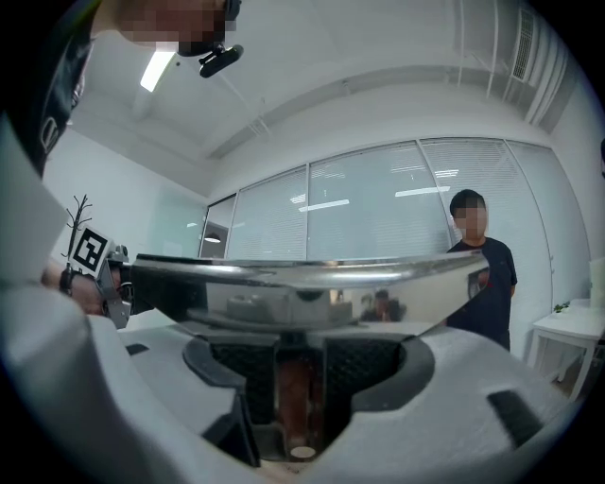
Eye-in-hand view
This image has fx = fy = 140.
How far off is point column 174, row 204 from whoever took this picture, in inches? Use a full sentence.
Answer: The depth of point column 174, row 204 is 74.6 inches.
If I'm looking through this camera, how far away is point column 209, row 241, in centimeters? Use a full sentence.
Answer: Looking through the camera, point column 209, row 241 is about 213.8 centimeters away.
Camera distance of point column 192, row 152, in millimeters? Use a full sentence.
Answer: From the viewpoint of this photo, point column 192, row 152 is 2151 millimeters away.
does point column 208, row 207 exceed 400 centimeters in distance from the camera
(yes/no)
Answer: No
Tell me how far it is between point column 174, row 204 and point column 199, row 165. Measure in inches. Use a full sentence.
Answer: The Euclidean distance from point column 174, row 204 to point column 199, row 165 measures 40.4 inches.
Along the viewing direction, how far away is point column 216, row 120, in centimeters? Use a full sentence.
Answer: Relative to the camera, point column 216, row 120 sits at a depth of 173.8 centimeters.
